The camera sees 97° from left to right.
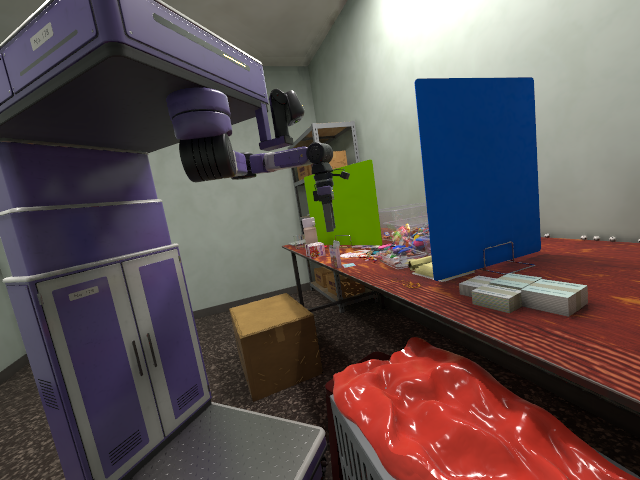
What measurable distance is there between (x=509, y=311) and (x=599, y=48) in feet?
3.364

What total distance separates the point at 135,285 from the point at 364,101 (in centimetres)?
212.1

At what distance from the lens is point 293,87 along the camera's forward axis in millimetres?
3275

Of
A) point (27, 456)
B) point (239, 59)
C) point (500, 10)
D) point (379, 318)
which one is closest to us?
point (239, 59)

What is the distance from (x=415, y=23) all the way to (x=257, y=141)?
6.439ft

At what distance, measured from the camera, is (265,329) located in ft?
5.250

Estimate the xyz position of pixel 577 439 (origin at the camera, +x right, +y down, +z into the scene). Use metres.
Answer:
(0.381, 0.295, 0.422)

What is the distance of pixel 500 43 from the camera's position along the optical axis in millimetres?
1264

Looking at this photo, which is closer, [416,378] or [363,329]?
[416,378]

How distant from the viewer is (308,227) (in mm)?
1700

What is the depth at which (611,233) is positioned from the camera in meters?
1.030

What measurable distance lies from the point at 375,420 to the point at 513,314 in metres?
0.372

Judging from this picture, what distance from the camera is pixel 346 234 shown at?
5.766 feet

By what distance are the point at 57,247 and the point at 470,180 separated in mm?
1281

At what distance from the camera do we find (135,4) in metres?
0.535

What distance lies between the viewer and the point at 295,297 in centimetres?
329.6

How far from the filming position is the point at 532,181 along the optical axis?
966 millimetres

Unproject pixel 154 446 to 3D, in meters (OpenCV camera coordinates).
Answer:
(-0.624, 0.778, 1.076)

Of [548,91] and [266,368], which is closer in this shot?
[548,91]

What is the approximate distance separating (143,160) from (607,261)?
162.9 cm

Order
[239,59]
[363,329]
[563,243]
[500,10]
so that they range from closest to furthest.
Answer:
[239,59], [563,243], [500,10], [363,329]

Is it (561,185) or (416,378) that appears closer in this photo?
(416,378)

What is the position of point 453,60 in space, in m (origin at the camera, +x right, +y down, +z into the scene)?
(0.702, -0.944, 1.501)
